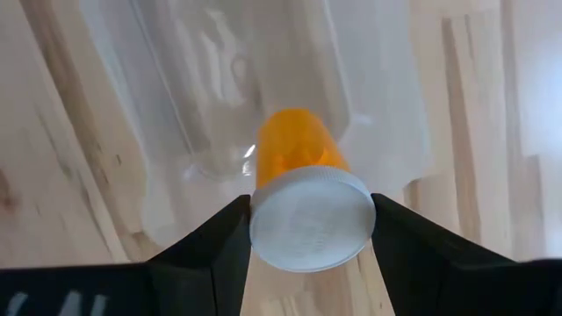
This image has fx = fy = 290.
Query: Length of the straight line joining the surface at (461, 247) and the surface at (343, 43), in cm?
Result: About 16.3 cm
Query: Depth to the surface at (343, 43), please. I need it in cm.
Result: About 19.4 cm
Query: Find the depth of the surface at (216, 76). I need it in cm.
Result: About 19.1 cm
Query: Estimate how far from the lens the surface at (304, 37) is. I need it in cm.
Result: About 19.1 cm
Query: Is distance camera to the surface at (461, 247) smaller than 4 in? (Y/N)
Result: Y
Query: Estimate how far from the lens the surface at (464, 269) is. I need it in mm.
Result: About 56 mm
